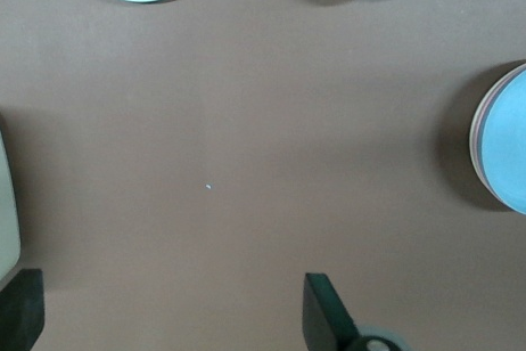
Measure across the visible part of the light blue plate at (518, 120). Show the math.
Physical span: about 17.7 cm
Opposite edges: (516, 68), (516, 210)
Span in pixels = 210 - 68 = 142 px
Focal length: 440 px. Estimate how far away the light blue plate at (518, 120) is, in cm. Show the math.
Depth = focal length * physical span / span in pixels = 440 * 17.7 / 142 = 54.8 cm
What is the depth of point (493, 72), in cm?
56.0
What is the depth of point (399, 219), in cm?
60.2
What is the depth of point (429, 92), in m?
0.569
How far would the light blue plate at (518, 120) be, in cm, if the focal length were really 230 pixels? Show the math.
Depth = focal length * physical span / span in pixels = 230 * 17.7 / 142 = 28.7 cm
